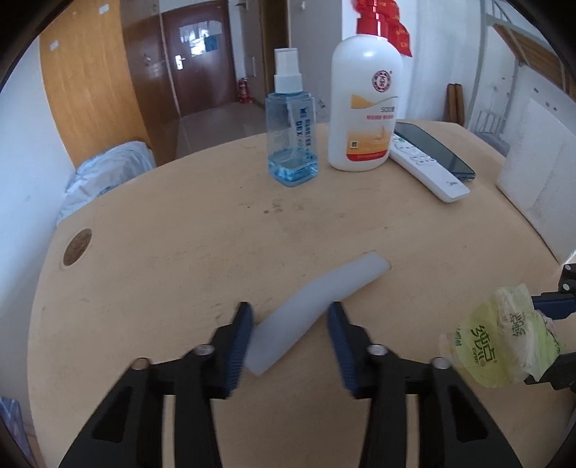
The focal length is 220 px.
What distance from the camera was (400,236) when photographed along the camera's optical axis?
0.535 feet

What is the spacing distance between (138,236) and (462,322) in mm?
281

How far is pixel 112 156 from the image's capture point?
33.82 inches

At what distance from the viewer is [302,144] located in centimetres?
17.8

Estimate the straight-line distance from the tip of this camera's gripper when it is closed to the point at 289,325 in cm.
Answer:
1.4

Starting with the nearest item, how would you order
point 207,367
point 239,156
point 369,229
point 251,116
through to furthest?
1. point 207,367
2. point 369,229
3. point 239,156
4. point 251,116

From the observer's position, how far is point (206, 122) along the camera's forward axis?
2.479 m

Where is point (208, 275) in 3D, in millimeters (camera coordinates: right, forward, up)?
(-57, 148, -18)

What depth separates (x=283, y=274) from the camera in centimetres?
14.8

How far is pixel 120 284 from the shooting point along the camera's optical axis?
0.474ft

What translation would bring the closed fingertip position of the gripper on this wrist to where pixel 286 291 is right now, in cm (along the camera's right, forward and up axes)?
(-0.1, 0.9, 0.9)

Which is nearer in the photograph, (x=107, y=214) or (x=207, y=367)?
(x=207, y=367)

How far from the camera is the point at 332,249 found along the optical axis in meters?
0.158

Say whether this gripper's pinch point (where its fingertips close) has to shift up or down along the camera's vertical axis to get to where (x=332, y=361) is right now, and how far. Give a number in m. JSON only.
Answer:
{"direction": "down", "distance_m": 0.027}

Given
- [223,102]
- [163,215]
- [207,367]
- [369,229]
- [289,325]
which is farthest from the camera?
[223,102]

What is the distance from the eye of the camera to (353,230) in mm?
168

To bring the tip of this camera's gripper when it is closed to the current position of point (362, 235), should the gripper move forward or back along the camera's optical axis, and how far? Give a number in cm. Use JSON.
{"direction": "forward", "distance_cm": 3.5}

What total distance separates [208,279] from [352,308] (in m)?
0.098

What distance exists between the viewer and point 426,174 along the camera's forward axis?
0.621 feet

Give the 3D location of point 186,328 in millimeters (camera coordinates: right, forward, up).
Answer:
(-66, 125, -49)

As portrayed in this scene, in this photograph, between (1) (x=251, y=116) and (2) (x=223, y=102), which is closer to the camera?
(1) (x=251, y=116)

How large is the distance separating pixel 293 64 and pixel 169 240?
179 mm

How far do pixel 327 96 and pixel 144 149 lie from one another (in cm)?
129.8

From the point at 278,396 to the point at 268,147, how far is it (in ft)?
0.650

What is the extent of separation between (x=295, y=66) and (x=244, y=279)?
6.70 inches

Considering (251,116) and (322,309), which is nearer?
(322,309)

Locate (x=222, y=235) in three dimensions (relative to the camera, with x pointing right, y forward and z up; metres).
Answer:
(-0.053, 0.171, 0.012)
